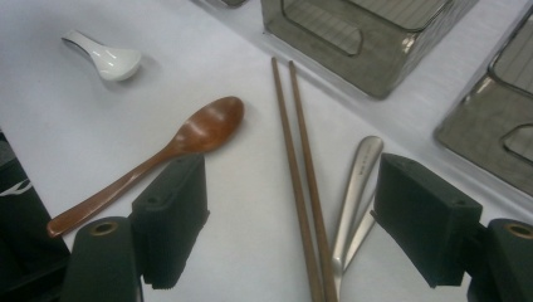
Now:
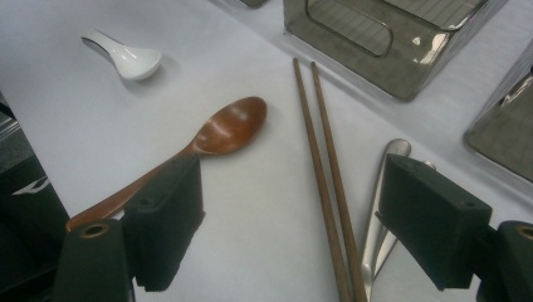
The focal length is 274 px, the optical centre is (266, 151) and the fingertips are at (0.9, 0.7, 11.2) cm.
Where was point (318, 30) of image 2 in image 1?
[295, 30]
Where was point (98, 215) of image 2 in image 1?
[79, 216]
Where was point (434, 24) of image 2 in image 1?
[399, 26]
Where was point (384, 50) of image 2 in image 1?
[356, 50]
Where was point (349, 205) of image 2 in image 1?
[322, 201]
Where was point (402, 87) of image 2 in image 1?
[376, 85]
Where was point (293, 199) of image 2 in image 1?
[268, 196]
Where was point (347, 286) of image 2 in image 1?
[318, 278]
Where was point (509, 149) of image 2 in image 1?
[476, 145]
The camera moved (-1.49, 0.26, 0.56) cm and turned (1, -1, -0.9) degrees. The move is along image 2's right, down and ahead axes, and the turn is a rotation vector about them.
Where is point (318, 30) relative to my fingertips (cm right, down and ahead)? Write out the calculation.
In image 1: (295, 30)
Lens distortion: small
Without the rotation = (295, 30) rotated by (-1, 1, 0.9) degrees = (301, 36)
Parallax in x = 301 - 318 = -17 px
Pixels from centre = 301 - 266 = 35 px
Depth = (focal length × move right - pixels from centre × move ahead) / parallax = (274 × (-1.49) - 35 × 0.56) / (-17) = (-408.26 - 19.6) / (-17) = -427.86 / (-17) = 25.2 cm
Right of the camera = (x - centre x) × depth / focal length = (318 - 266) × 25.2 / 274 = 4.8 cm
Down from the camera = (y - centre y) × depth / focal length = (30 - 151) × 25.2 / 274 = -11.1 cm
Offset = (right, down, depth) - fingertips = (4.8, -11.1, 25.2) - (0.9, 0.7, 11.2) = (3.9, -11.8, 14.0) cm
If I closed now, would that point be between the fingertips? no
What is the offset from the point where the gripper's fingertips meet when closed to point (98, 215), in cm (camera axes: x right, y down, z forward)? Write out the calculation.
In image 1: (79, 216)
Lens distortion: small
Without the rotation = (79, 216) rotated by (-1, 1, 0.9) degrees = (84, 217)
Parallax in x = 84 - 98 = -14 px
Pixels from centre = 84 - 266 = -182 px
Depth = (focal length × move right - pixels from centre × move ahead) / parallax = (274 × (-1.49) - (-182) × 0.56) / (-14) = (-408.26 - (-101.92)) / (-14) = -306.34 / (-14) = 21.9 cm
Right of the camera = (x - centre x) × depth / focal length = (98 - 266) × 21.9 / 274 = -13.4 cm
Down from the camera = (y - centre y) × depth / focal length = (215 - 151) × 21.9 / 274 = 5.1 cm
Offset = (right, down, depth) - fingertips = (-13.4, 5.1, 21.9) - (0.9, 0.7, 11.2) = (-14.3, 4.4, 10.7) cm
If I closed now, would that point be between the fingertips? no
